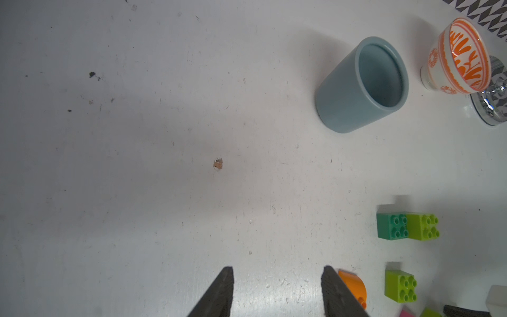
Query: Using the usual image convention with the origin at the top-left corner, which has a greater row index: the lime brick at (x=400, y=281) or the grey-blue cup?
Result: The lime brick
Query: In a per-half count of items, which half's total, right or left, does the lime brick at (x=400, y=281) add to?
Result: Right
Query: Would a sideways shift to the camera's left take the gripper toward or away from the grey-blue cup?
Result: Away from
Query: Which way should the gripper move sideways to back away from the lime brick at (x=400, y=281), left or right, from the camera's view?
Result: Left
